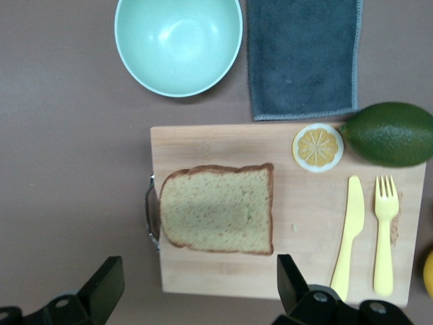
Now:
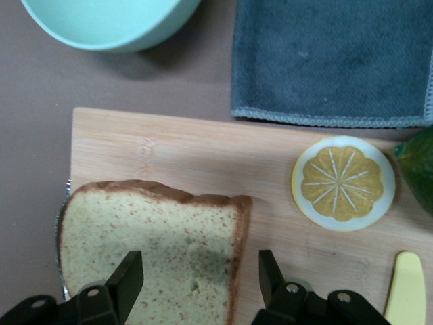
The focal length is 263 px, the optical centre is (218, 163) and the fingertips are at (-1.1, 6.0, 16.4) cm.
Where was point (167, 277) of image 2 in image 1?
[232, 216]
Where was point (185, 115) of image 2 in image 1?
[225, 122]
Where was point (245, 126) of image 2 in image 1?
[263, 124]
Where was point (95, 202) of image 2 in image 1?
[181, 182]
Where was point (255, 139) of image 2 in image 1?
[269, 131]
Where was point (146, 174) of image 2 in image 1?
[206, 161]
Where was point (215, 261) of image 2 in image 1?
[259, 200]
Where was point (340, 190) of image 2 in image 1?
[318, 151]
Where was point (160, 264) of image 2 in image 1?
[227, 209]
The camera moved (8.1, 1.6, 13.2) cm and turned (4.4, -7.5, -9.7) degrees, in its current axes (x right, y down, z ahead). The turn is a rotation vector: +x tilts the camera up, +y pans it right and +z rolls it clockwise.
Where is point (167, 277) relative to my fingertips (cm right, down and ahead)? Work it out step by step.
In image 1: (232, 216)
Lens distortion: small
Corrected for the turn = (232, 216) rotated by (-4.4, 7.5, 9.7) degrees = (256, 243)
Shift in x = 256 - 167 = 89 px
Pixels from centre = 256 - 218 = 38 px
Depth = (focal length * move right - pixels from centre * move ahead) / shift = (263 * 8.1 - 38 * 13.2) / 89 = (2130.3 - 501.6) / 89 = 1628.7 / 89 = 18.3 cm
Right of the camera = (x - centre x) * depth / focal length = (167 - 218) * 18.3 / 263 = -3.5 cm
Down from the camera = (y - centre y) * depth / focal length = (277 - 163) * 18.3 / 263 = 7.9 cm
Offset = (right, down, depth) - fingertips = (-3.5, 7.9, 18.3) - (-1.1, 6.0, 16.4) = (-2.4, 1.9, 1.9) cm
Between the fingers? no
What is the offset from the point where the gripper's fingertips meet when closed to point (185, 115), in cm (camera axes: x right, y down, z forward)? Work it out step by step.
In image 1: (225, 122)
Lens distortion: small
Corrected for the turn = (225, 122) rotated by (-4.4, 7.5, 9.7) degrees = (265, 147)
Shift in x = 265 - 185 = 80 px
Pixels from centre = 265 - 218 = 47 px
Depth = (focal length * move right - pixels from centre * move ahead) / shift = (263 * 8.1 - 47 * 13.2) / 80 = (2130.3 - 620.4) / 80 = 1509.9 / 80 = 18.9 cm
Right of the camera = (x - centre x) * depth / focal length = (185 - 218) * 18.9 / 263 = -2.4 cm
Down from the camera = (y - centre y) * depth / focal length = (115 - 163) * 18.9 / 263 = -3.4 cm
Offset = (right, down, depth) - fingertips = (-2.4, -3.4, 18.9) - (-1.1, 6.0, 16.4) = (-1.3, -9.4, 2.5) cm
Between the fingers? no
